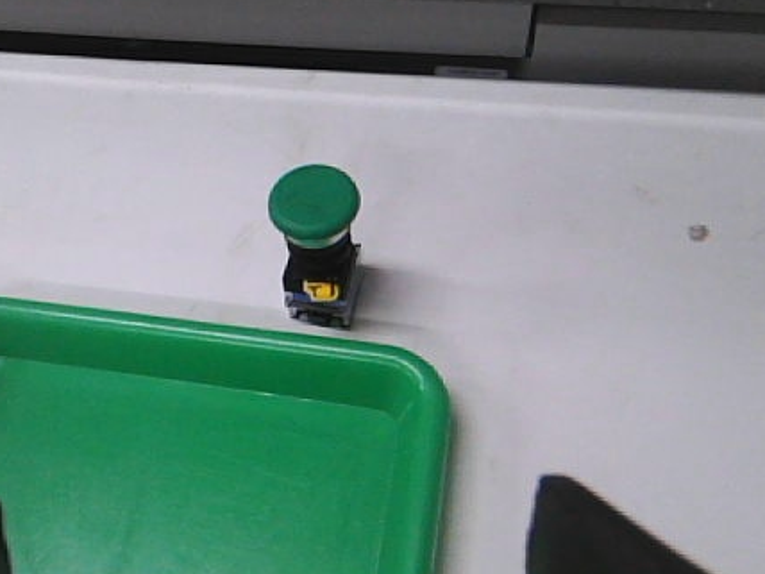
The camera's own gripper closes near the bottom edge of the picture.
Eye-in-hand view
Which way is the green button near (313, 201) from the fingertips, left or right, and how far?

1.8 centimetres right

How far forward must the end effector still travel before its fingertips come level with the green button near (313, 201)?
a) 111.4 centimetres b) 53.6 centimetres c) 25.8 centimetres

c)

